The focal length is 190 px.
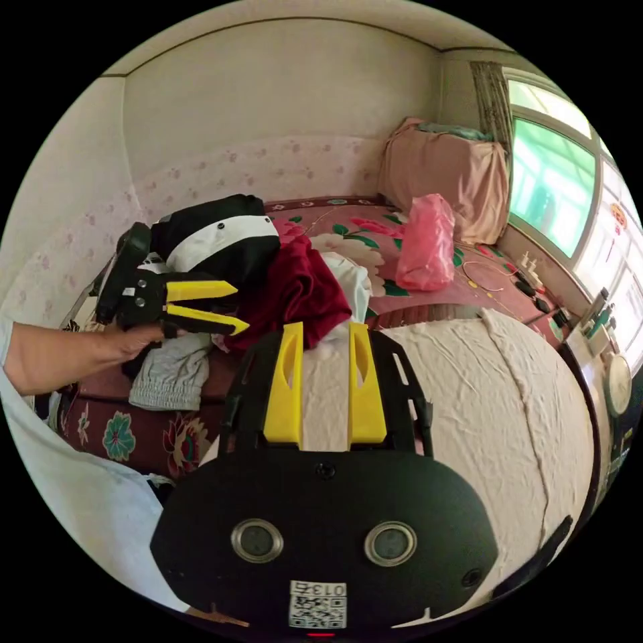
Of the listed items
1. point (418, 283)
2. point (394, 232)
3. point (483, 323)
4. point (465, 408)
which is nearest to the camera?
point (465, 408)

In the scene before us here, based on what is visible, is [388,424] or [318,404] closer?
[388,424]

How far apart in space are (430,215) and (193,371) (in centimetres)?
79.3

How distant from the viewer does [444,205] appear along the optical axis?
0.465 metres

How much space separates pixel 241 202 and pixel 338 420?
0.487 meters

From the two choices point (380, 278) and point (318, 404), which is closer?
point (318, 404)

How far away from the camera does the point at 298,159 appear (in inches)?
42.13

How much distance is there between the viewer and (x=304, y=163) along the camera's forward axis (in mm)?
1104

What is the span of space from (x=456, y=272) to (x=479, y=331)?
1.547ft

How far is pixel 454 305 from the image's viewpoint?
17.47 inches

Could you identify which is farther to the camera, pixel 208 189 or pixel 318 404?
pixel 208 189

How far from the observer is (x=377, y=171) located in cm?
120.7

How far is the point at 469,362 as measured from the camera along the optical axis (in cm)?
29.8

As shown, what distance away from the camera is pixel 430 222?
491mm

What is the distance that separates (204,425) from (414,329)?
486 mm

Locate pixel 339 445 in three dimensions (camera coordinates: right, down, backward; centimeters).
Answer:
(2.3, 16.0, -22.4)

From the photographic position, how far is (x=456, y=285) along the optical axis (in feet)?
2.048

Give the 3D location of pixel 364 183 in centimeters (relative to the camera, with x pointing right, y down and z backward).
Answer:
(35.3, -121.8, -129.6)

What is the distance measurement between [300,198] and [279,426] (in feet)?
5.589

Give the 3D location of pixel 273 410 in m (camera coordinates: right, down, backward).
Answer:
(-0.019, 0.033, -0.068)

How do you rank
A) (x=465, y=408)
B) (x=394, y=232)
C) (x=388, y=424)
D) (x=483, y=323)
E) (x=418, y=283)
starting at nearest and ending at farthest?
(x=388, y=424)
(x=465, y=408)
(x=483, y=323)
(x=418, y=283)
(x=394, y=232)

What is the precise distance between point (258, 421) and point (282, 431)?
1.1cm

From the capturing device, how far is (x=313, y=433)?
23.7 cm
